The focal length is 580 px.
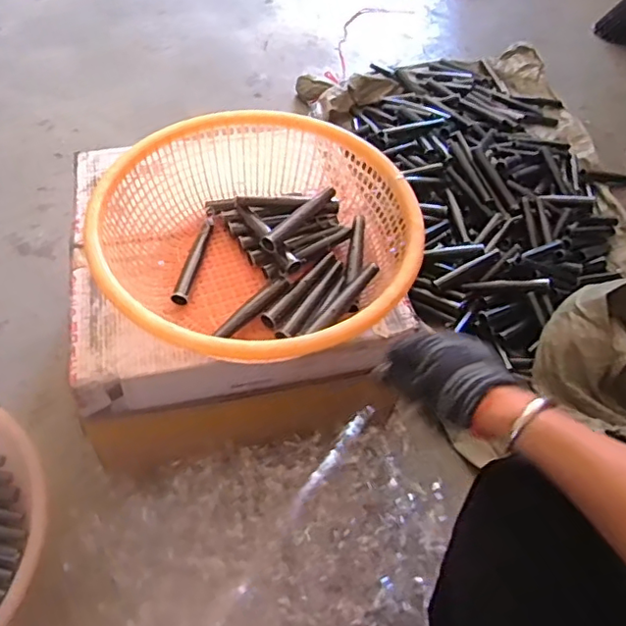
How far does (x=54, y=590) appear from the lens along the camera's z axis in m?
0.825

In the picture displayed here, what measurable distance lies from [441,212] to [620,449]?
81.0 centimetres

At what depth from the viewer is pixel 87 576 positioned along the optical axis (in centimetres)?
83.9

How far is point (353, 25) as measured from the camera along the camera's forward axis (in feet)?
5.690

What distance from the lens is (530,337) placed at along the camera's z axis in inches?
42.81

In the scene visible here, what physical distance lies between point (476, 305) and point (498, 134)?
539mm

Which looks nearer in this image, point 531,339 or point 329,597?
point 329,597

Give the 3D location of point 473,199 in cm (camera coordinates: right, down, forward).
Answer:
(32.8, -24.1, 121.1)

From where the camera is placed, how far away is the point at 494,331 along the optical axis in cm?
107.8

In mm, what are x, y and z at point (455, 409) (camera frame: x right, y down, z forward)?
(118, 78, 519)

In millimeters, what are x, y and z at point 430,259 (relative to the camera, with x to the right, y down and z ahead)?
(227, -112, 1160)

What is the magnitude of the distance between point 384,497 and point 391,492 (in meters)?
0.014

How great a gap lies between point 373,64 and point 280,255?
1048 mm

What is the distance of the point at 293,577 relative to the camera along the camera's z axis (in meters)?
0.766

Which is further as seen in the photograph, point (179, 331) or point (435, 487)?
point (435, 487)

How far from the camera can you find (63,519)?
0.868 metres

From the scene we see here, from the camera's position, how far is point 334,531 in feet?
2.701

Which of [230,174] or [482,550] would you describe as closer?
[482,550]

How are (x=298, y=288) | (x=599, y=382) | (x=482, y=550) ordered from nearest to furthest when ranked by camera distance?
(x=482, y=550), (x=298, y=288), (x=599, y=382)

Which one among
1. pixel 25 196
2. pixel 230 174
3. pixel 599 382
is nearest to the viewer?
pixel 230 174

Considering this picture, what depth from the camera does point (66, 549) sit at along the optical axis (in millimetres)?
852

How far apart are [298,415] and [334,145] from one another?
1.348ft

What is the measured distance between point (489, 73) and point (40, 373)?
1375mm
